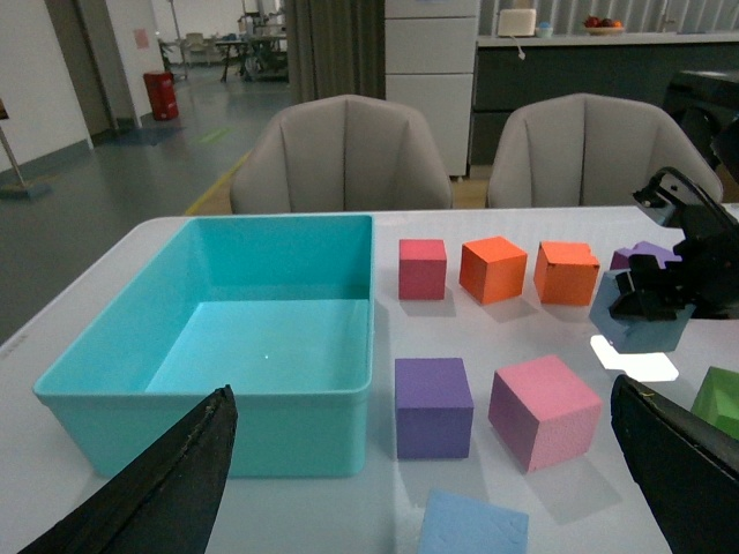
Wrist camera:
Query: What does the arm have to do, in the gripper's frame, to bring its fingertips to the blue block at pixel x=460, y=524?
1: 2 in to the left / 7 in up / 3 in forward
2: 2 in to the right / 7 in down / 3 in forward
3: 2 in to the right / 7 in up / 3 in forward
4: 2 in to the left / 7 in down / 3 in forward
Result: 2
